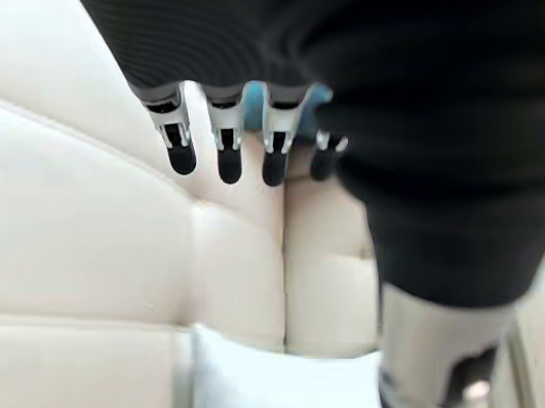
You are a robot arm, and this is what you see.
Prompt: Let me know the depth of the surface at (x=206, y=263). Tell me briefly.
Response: Maybe 19.2 inches.

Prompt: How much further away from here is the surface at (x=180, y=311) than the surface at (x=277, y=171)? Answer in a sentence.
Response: I'd say 9.4 inches.

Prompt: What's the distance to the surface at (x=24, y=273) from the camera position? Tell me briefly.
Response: Around 11.2 inches.

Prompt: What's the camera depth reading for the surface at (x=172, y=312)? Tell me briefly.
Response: 16.4 inches.

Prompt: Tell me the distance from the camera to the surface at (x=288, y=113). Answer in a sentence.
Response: It's roughly 5.1 inches from the lens.

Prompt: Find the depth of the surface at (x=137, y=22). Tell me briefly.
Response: Looks like 2.8 inches.

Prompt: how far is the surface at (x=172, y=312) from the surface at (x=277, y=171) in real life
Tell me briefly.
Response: roughly 12.2 inches

